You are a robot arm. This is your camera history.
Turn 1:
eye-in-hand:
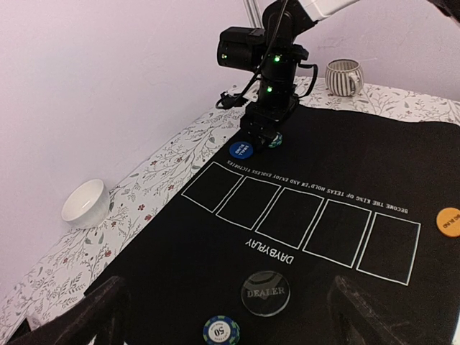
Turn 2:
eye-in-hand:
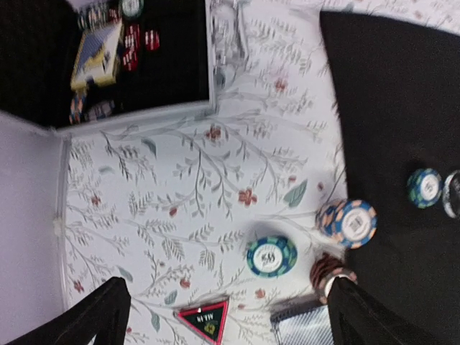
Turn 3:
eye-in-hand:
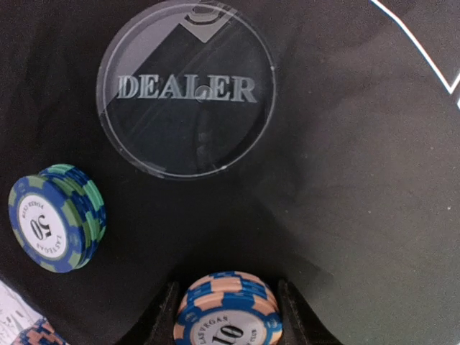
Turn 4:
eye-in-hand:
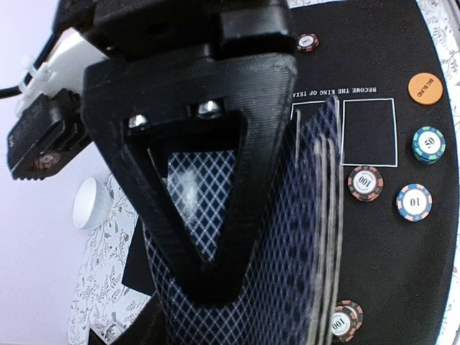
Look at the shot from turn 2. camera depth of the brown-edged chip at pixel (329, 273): 19.9 cm
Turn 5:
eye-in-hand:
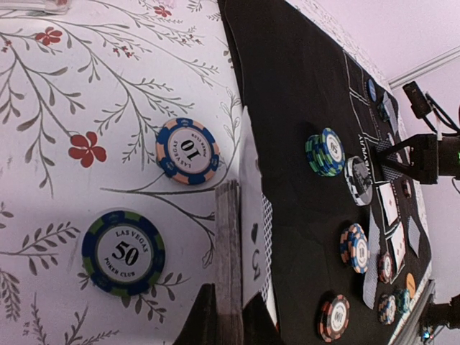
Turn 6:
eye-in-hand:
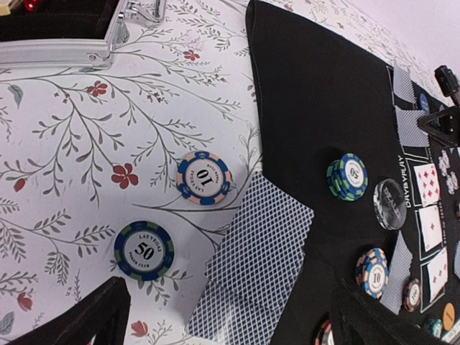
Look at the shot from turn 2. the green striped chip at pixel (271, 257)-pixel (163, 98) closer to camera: the green striped chip at pixel (271, 257)
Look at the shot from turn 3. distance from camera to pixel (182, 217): 8.7 cm
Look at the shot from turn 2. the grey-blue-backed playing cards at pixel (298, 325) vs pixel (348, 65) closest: the grey-blue-backed playing cards at pixel (298, 325)
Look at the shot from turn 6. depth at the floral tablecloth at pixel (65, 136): 14.9 cm
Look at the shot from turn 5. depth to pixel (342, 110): 29.9 cm
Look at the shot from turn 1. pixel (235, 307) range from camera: 27.1 cm
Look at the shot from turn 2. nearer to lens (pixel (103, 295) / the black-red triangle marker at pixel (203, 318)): pixel (103, 295)
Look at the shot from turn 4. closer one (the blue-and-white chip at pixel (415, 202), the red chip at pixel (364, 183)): the blue-and-white chip
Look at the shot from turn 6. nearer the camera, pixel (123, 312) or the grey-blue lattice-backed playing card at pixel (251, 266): pixel (123, 312)
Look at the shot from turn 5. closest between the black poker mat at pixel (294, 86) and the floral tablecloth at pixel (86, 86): the floral tablecloth
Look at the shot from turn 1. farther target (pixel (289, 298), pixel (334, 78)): pixel (334, 78)
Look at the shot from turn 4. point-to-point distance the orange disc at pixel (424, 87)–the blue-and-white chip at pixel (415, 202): 15.5 cm
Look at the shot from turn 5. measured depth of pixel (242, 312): 6.8 cm
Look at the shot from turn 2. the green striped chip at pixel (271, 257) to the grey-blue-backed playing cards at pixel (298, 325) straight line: 8.3 cm
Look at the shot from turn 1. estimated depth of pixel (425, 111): 41.8 cm
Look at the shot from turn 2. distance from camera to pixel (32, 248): 25.8 cm
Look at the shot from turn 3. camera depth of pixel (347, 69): 7.4 cm
